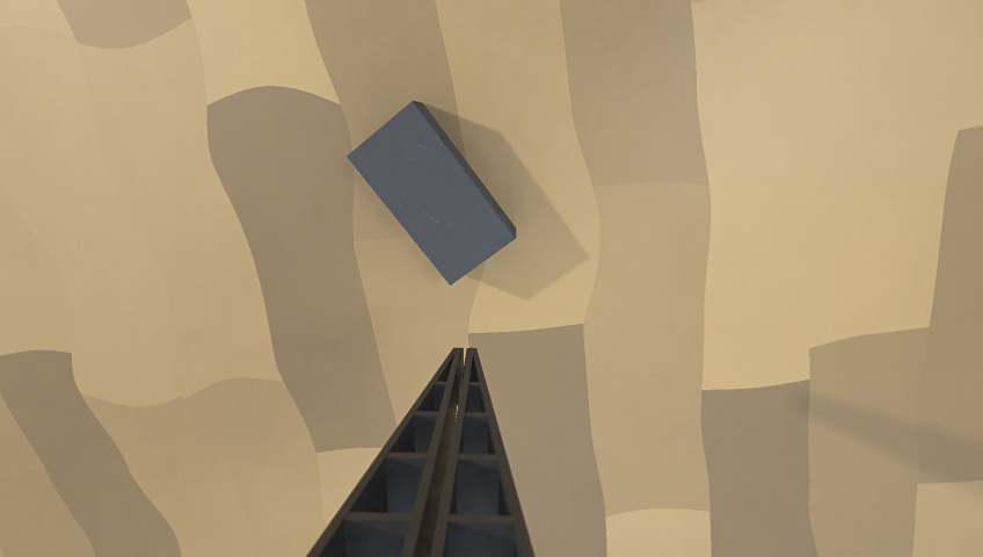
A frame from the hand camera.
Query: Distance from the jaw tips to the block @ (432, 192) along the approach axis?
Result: Around 7.9 centimeters.
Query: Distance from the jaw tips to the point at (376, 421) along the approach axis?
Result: Around 10.9 centimeters.
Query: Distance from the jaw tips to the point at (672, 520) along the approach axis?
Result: Around 10.4 centimeters.
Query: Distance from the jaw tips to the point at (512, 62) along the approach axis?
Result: Around 10.1 centimeters.
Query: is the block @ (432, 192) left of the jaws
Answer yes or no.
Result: Yes.
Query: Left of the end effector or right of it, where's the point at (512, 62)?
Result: Right.
